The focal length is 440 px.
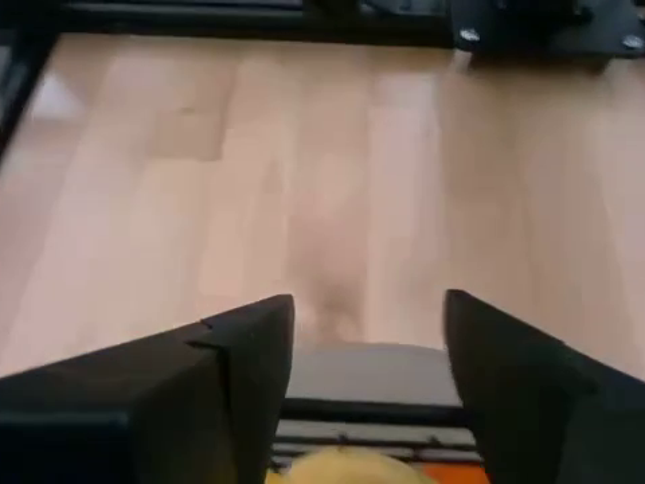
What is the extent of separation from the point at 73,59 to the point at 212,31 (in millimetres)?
105

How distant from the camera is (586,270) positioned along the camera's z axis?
0.245m

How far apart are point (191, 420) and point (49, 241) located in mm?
253

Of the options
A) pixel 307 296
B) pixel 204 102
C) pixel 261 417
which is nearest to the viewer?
pixel 261 417

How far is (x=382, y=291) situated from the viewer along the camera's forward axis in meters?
0.240

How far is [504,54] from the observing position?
1.038 ft

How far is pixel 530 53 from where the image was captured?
296 millimetres

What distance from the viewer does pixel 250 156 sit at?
279mm

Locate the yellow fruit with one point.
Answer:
[337,467]

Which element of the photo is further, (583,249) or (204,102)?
(204,102)

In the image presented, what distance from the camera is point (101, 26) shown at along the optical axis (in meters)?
0.326

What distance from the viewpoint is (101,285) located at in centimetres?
24.3

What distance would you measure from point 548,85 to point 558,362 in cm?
29.7

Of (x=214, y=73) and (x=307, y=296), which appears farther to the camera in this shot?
(x=214, y=73)

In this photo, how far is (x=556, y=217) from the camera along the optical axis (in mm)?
259

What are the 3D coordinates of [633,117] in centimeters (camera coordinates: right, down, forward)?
(21.1, -8.4, 29.1)

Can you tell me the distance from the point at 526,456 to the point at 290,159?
0.766 feet

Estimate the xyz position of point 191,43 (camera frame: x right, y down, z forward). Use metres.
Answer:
(-0.098, -0.148, 0.323)
